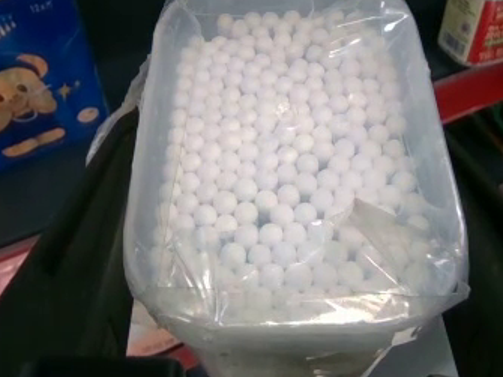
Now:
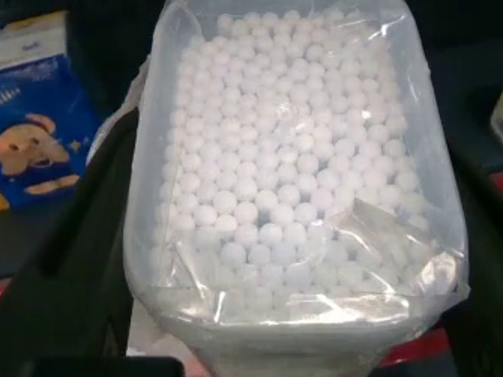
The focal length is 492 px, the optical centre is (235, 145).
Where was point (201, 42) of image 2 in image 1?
moved
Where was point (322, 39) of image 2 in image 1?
moved
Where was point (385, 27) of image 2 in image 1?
on the gripper
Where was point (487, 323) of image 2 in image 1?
on the gripper
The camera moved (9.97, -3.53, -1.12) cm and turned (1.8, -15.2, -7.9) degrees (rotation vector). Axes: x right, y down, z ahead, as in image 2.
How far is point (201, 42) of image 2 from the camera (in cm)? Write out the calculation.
In image 1: it moved, so can't triangulate
Depth by eye ≈ 12.6 cm
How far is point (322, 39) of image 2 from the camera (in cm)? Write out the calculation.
In image 1: it moved, so can't triangulate
Depth by eye ≈ 12.3 cm
